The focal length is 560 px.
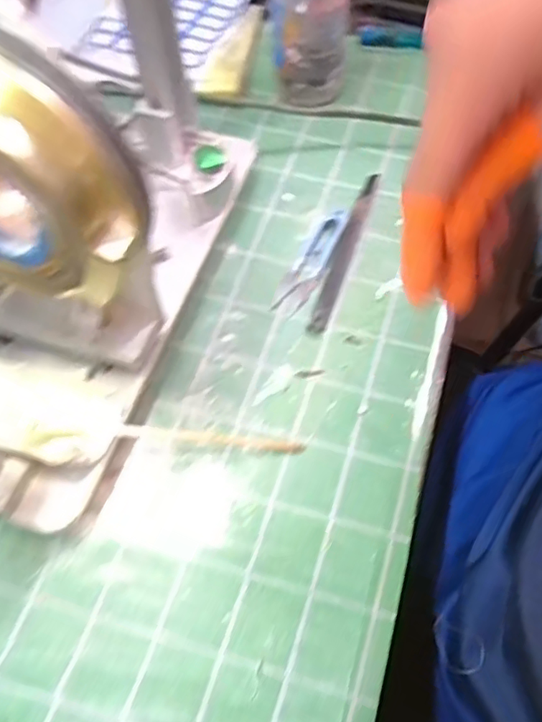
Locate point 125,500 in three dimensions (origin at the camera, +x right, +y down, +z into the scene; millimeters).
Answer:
(-91, 91, 351)

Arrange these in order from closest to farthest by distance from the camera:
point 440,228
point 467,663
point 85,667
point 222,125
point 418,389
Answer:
point 440,228 → point 85,667 → point 467,663 → point 418,389 → point 222,125

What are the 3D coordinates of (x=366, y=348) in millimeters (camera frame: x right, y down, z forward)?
(69, -4, 411)

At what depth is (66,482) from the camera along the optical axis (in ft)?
1.103

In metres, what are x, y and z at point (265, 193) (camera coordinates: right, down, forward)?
(-0.002, -0.129, 0.505)

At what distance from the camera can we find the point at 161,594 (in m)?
0.312

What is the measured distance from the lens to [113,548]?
0.332 m

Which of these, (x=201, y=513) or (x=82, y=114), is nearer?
(x=82, y=114)

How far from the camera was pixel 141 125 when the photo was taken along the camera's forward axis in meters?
0.490

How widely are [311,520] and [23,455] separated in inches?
6.71

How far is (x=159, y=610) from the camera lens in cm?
30.7

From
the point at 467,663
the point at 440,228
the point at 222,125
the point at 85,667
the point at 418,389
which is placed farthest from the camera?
the point at 222,125

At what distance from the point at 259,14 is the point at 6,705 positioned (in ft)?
2.064

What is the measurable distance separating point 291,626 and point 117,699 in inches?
4.01

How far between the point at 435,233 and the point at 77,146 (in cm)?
15.0

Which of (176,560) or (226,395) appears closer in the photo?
(176,560)

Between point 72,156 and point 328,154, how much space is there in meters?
0.316

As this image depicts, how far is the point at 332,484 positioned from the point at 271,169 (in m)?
0.294

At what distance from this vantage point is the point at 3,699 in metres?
0.284

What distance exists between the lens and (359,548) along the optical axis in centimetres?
32.2

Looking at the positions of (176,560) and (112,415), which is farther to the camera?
(112,415)

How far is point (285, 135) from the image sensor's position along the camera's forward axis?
0.543m

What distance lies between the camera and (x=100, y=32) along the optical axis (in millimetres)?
603
